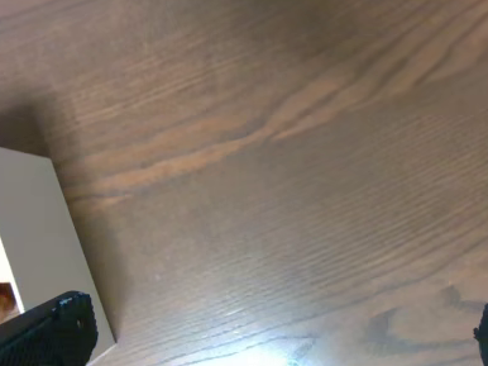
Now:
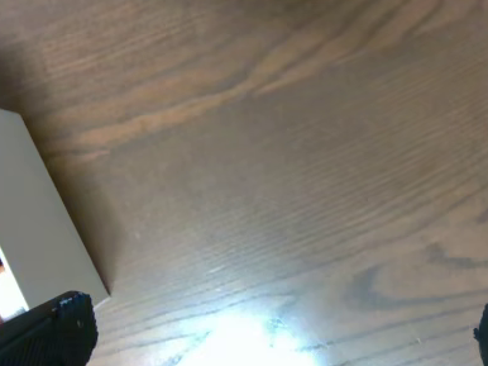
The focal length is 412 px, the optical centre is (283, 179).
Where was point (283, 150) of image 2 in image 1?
[300, 193]
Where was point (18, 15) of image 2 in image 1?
[51, 68]
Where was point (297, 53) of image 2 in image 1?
[313, 101]
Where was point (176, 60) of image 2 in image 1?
[197, 108]
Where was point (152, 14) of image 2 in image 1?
[175, 65]
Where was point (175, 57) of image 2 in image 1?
[196, 105]
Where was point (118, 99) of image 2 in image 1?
[141, 145]
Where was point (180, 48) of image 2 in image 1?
[201, 97]
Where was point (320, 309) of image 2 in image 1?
[337, 353]
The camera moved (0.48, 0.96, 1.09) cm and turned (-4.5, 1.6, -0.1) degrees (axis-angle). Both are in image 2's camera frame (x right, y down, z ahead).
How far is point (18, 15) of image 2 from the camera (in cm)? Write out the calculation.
In image 1: (51, 68)
Lens distortion: small
Without the rotation = (51, 68) rotated by (4.5, -1.6, 0.1) degrees = (30, 30)
Shift in y = 30 - 15 = 15 px
Pixels from centre = 30 - 179 = -149 px
Depth = (focal length * move down - pixels from centre * move ahead) / shift = (412 * 0.96 - (-149) * 1.09) / 15 = (395.52 - (-162.41)) / 15 = 557.93 / 15 = 37.2 cm
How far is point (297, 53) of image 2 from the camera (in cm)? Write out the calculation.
In image 1: (313, 101)
Lens distortion: small
Without the rotation = (313, 101) rotated by (4.5, -1.6, 0.1) degrees = (302, 67)
Shift in y = 67 - 53 = 14 px
Pixels from centre = 67 - 179 = -112 px
Depth = (focal length * move down - pixels from centre * move ahead) / shift = (412 * 0.96 - (-112) * 1.09) / 14 = (395.52 - (-122.08)) / 14 = 517.6 / 14 = 37.0 cm
